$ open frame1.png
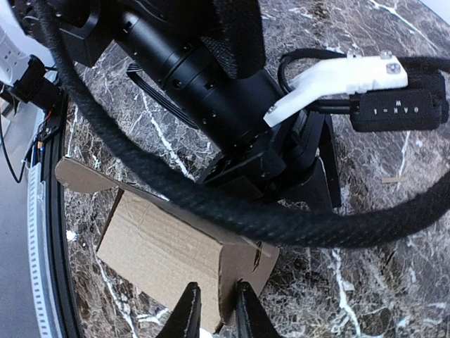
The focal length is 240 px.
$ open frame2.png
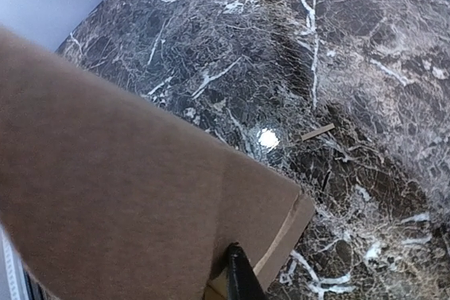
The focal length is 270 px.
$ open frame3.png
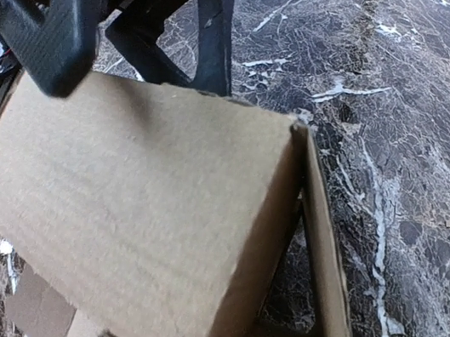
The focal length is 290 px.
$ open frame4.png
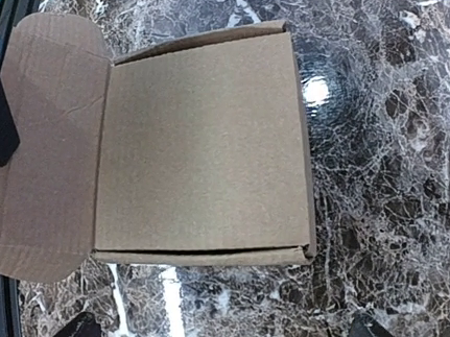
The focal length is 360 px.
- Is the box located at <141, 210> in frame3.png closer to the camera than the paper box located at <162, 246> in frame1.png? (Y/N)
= Y.
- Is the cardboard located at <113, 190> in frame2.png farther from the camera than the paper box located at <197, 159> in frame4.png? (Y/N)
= N.
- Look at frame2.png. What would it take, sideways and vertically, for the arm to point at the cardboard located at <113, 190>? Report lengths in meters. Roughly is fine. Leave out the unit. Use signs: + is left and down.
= 0.02, -0.05
